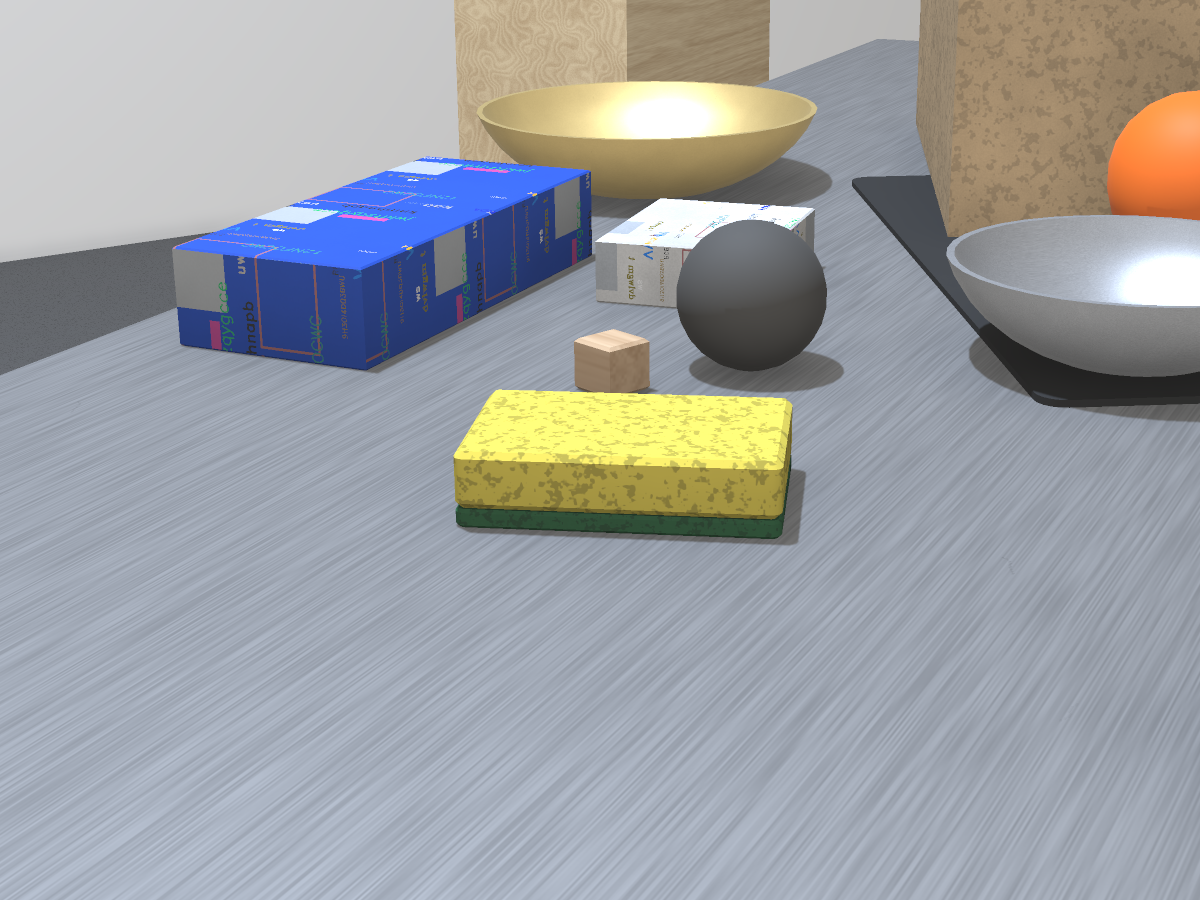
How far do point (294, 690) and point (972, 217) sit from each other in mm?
531

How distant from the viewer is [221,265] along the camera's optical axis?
2.553 feet

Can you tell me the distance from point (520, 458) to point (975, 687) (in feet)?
0.537

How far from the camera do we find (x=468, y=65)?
2.547 meters

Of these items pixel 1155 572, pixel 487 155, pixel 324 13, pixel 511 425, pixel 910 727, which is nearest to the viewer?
pixel 910 727

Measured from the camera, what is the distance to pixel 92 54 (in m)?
4.015

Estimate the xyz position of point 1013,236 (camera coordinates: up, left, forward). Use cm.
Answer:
(8.6, -16.7, 80.7)

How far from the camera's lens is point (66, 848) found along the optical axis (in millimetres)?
435

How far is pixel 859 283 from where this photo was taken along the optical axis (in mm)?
878

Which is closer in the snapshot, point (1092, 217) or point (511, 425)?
point (511, 425)

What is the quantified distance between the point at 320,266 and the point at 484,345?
0.249 feet

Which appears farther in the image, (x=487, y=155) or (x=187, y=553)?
(x=487, y=155)

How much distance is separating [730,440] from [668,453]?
0.073 ft

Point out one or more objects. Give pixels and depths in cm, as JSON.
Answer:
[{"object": "sponge", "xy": [626, 464], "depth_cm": 59.5}, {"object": "bowl", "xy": [649, 119], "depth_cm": 114.7}]

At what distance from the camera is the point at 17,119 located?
3970 millimetres

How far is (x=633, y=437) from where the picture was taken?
61.2 cm

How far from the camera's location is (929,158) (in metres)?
1.091

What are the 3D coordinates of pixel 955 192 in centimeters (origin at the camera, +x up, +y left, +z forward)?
(12.1, -16.7, 93.8)
